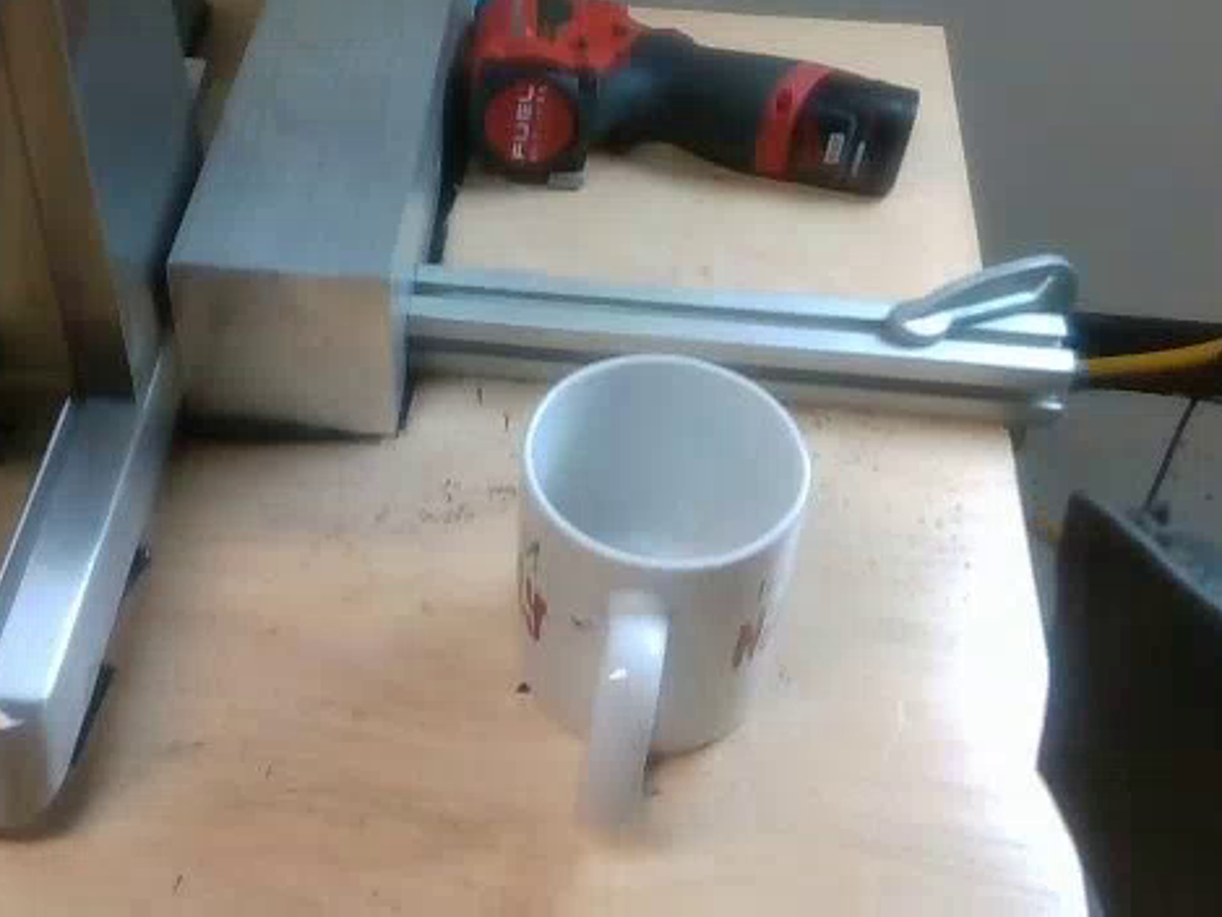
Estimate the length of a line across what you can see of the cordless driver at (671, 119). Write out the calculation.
Physical size ≈ 18.8 cm
Edges: (468, 50), (885, 192)
Apparent size = sqrt((885 - 468)^2 + (192 - 50)^2) = 441 px
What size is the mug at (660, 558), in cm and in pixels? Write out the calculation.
Physical size ≈ 12.1 cm
Edges: (648, 759), (673, 359)
Apparent size = sqrt((673 - 648)^2 + (759 - 359)^2) = 401 px
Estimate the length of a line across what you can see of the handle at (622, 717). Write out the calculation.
Physical size ≈ 6.7 cm
Edges: (606, 827), (642, 593)
Apparent size = sqrt((642 - 606)^2 + (827 - 593)^2) = 237 px
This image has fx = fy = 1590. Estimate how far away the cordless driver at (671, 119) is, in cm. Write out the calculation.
Depth = focal length * physical size / apparent size = 1590 * 18.8 / 441 = 67.8 cm
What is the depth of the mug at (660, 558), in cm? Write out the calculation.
Depth = focal length * physical size / apparent size = 1590 * 12.1 / 401 = 48.0 cm
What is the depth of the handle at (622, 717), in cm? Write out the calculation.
Depth = focal length * physical size / apparent size = 1590 * 6.7 / 237 = 44.9 cm
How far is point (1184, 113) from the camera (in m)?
1.42
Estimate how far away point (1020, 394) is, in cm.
58.1
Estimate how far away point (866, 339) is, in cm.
58.2
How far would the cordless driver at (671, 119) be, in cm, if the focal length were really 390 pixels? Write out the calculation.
Depth = focal length * physical size / apparent size = 390 * 18.8 / 441 = 16.6 cm
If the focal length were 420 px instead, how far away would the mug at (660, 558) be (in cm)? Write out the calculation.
Depth = focal length * physical size / apparent size = 420 * 12.1 / 401 = 12.7 cm
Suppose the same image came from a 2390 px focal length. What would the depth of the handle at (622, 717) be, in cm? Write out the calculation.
Depth = focal length * physical size / apparent size = 2390 * 6.7 / 237 = 67.6 cm
